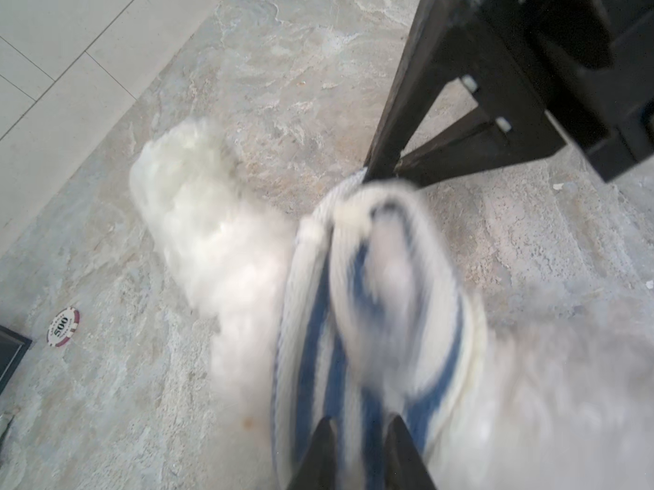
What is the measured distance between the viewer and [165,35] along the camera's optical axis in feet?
1.902

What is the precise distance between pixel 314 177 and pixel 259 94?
17.1cm

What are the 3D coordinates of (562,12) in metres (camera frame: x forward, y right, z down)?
(0.076, 0.061, -0.056)

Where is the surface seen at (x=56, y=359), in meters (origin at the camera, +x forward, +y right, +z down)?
(0.355, -0.276, 0.110)

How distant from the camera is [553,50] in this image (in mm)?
81

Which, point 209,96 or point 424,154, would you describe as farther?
point 209,96

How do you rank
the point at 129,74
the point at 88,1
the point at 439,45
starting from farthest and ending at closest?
the point at 129,74 > the point at 88,1 > the point at 439,45

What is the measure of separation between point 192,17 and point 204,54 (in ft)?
0.433

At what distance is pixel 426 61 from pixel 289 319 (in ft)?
0.309

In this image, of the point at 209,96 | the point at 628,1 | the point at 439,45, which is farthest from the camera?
the point at 209,96

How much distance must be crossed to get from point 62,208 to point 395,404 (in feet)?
1.816

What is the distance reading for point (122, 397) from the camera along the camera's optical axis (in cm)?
30.0

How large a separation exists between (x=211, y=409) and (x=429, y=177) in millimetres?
235

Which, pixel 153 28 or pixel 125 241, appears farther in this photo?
pixel 153 28

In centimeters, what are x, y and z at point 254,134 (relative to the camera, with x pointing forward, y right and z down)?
(38.9, -8.4, -12.2)

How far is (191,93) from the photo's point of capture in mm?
489

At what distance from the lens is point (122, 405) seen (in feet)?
0.970

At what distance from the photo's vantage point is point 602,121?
79 mm

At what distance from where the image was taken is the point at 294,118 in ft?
1.226

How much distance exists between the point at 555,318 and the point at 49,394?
17.83 inches

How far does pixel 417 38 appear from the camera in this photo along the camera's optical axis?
0.110 metres

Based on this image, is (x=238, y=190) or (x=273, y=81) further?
(x=273, y=81)

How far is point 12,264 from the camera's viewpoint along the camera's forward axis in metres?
0.473
